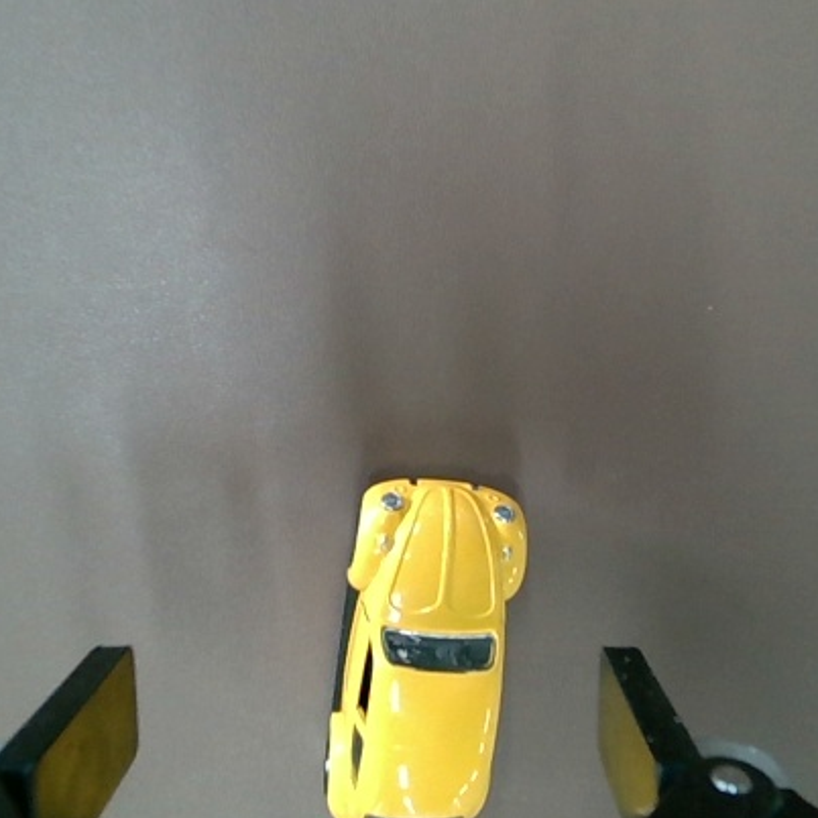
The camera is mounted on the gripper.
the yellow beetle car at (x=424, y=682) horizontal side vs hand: Right
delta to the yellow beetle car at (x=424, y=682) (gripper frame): Right 1.2 cm; down 2.1 cm; forward 3.2 cm
